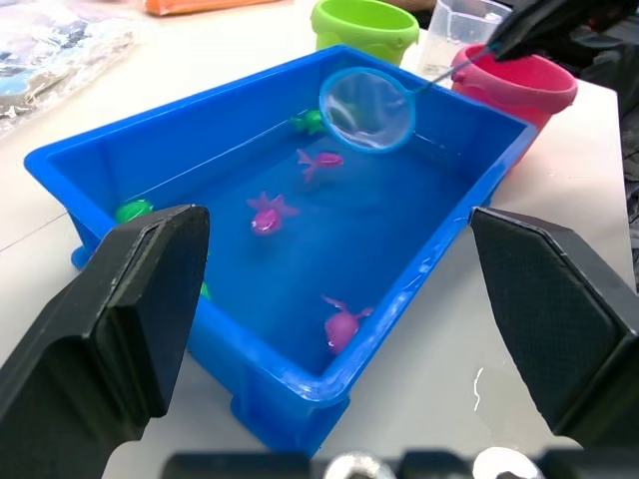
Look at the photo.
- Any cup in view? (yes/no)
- Yes.
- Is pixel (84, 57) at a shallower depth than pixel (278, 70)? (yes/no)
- No.
